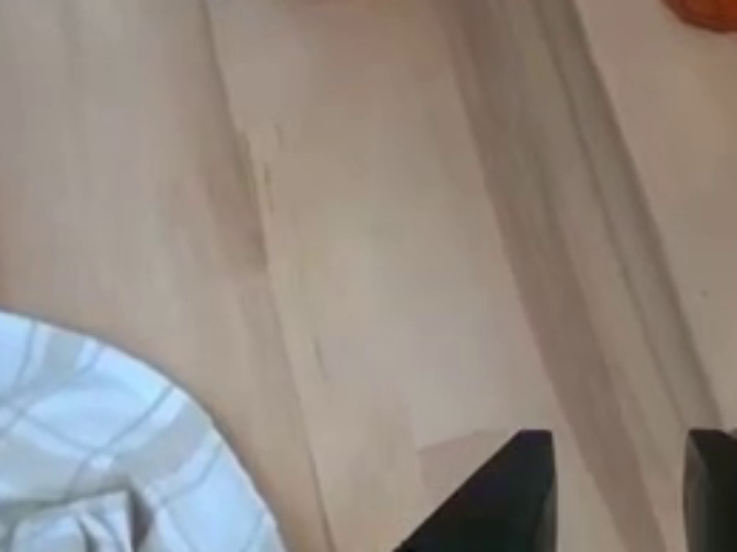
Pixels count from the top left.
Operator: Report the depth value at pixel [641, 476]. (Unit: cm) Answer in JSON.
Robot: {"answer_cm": 39.3}
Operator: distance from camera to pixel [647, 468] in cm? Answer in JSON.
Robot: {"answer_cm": 39.3}
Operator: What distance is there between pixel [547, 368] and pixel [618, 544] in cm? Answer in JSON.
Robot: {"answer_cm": 8.4}
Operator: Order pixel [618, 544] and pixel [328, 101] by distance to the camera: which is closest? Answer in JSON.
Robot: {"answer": "pixel [618, 544]"}
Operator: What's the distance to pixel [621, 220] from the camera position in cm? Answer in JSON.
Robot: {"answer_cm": 42.8}
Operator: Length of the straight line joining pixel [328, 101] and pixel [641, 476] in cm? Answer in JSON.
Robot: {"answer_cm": 23.8}
